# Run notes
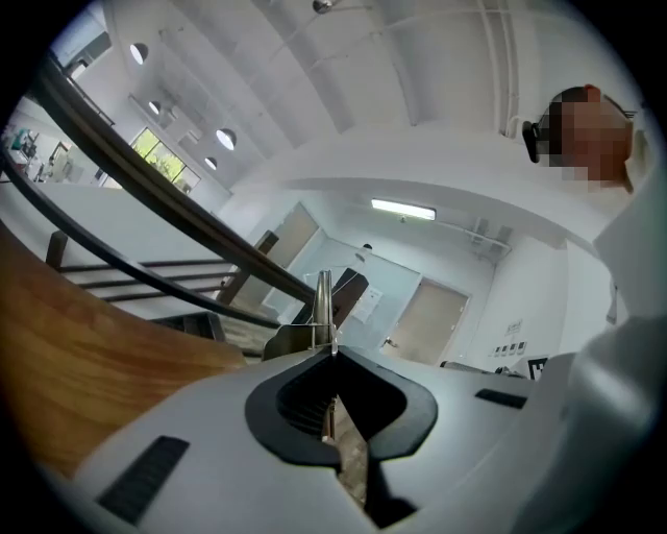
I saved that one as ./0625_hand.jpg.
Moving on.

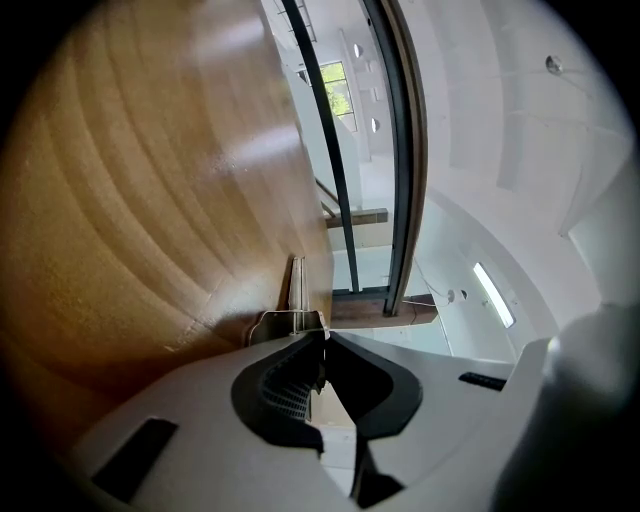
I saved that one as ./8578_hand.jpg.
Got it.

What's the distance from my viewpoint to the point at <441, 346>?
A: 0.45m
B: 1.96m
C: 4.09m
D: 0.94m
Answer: B
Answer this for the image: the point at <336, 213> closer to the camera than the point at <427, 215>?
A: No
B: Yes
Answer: B
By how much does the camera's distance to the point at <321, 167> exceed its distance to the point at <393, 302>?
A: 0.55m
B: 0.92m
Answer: B
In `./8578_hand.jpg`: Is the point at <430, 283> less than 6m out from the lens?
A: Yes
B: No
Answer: A
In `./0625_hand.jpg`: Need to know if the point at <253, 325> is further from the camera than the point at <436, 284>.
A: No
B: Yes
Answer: A
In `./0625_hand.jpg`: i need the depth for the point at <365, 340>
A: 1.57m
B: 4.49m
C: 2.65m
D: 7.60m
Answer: C
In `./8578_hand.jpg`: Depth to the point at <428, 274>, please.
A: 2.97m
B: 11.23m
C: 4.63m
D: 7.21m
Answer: A
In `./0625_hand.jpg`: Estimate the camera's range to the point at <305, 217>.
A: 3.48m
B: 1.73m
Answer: A
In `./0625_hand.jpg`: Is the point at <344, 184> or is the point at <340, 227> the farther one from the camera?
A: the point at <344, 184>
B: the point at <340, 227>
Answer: B
